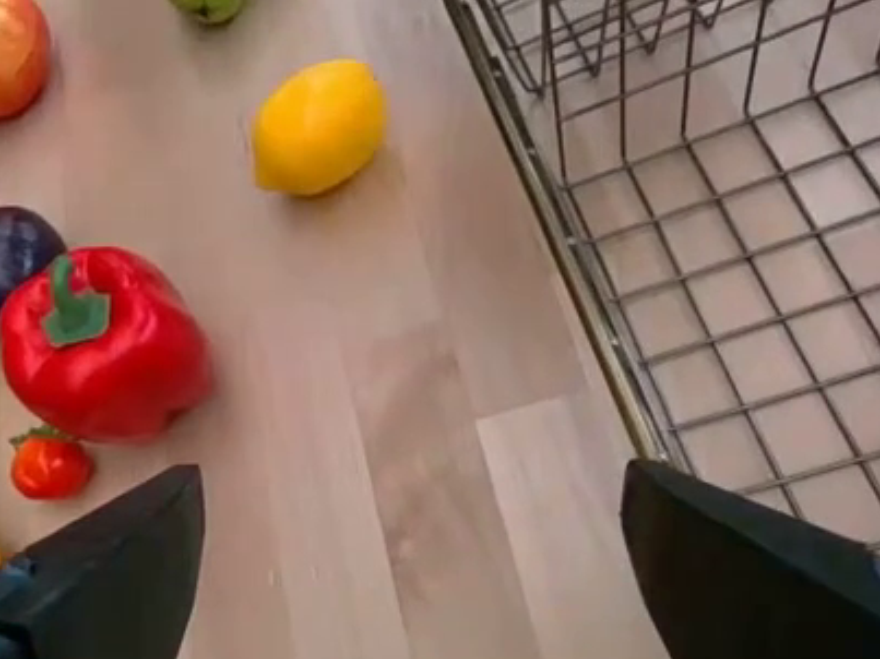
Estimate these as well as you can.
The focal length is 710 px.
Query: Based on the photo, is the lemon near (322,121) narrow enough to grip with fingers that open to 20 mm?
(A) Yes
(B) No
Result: B
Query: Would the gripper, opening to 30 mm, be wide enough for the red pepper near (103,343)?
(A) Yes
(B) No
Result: B
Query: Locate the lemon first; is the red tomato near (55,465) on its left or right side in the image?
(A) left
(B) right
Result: A
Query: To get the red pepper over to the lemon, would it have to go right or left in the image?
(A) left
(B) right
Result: B
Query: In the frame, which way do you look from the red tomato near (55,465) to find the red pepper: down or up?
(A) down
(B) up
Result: B
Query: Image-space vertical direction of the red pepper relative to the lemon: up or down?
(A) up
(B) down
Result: B
